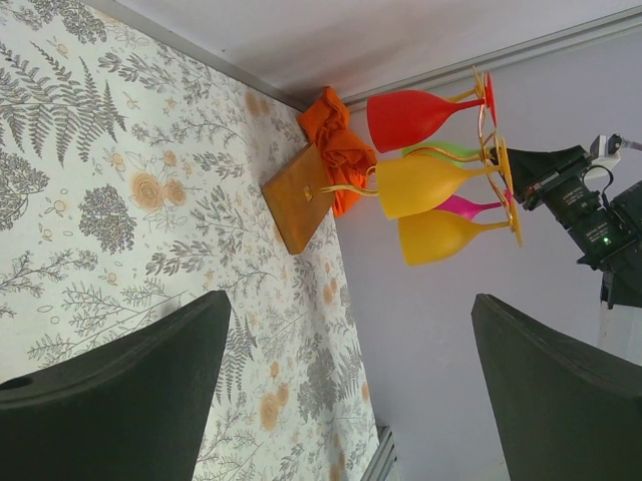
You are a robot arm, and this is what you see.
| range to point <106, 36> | 444 millimeters |
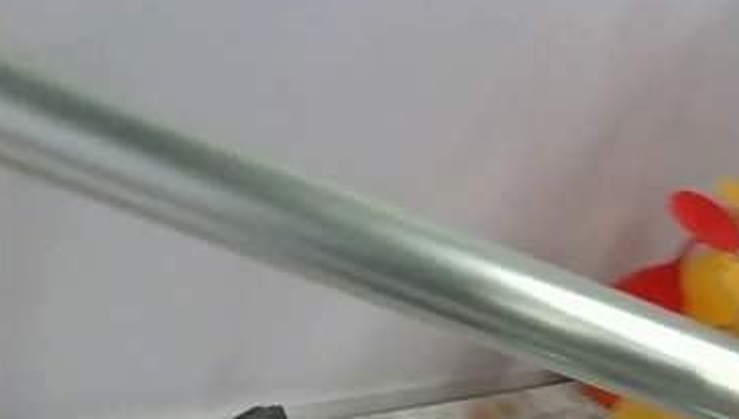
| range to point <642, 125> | 824 millimeters |
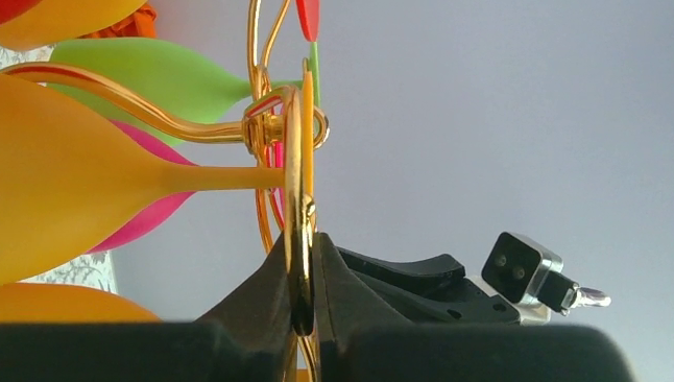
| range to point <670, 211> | 732 millimeters |
